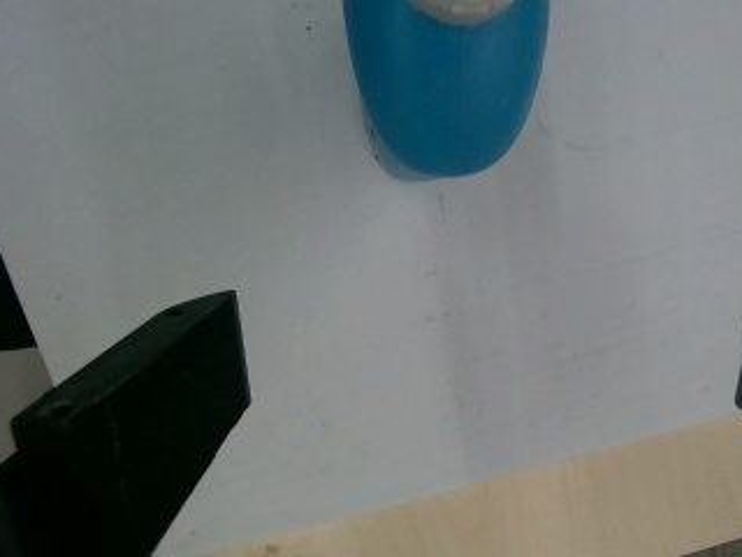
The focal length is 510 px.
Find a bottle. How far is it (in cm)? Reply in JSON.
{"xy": [446, 89], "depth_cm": 12.6}
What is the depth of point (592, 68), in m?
0.29
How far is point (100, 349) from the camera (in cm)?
28.0
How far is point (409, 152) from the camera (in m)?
0.14
